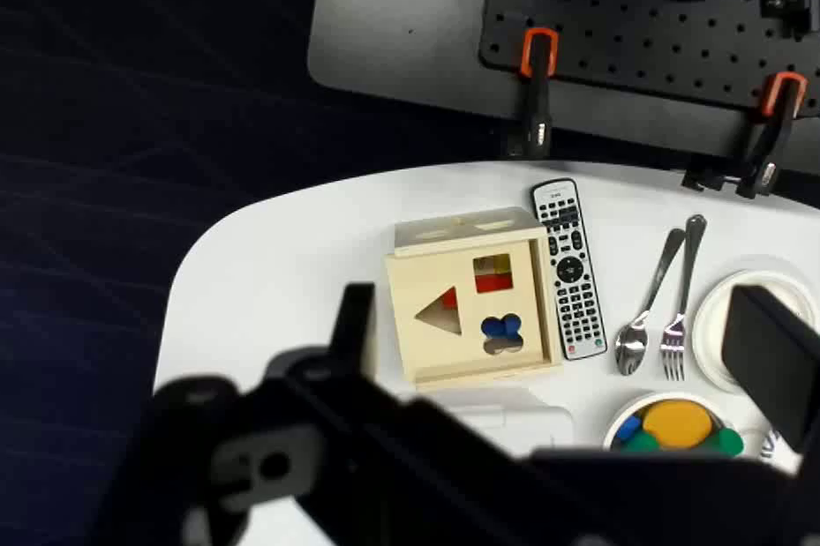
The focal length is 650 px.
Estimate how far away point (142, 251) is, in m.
1.476
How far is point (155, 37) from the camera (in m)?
1.398
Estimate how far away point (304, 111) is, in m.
1.437
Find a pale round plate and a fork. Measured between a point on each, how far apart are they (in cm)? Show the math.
Pale round plate: at (707, 331), depth ≈ 74.7 cm
Fork: at (672, 348), depth ≈ 74.9 cm
Gap in the image plane ≈ 4.5 cm
Depth gap = 74.9 − 74.7 = 0.2 cm
Distance = √(gap in the image plane² + depth gap²) = √(4.5² + 0.2²) = 4.5 cm
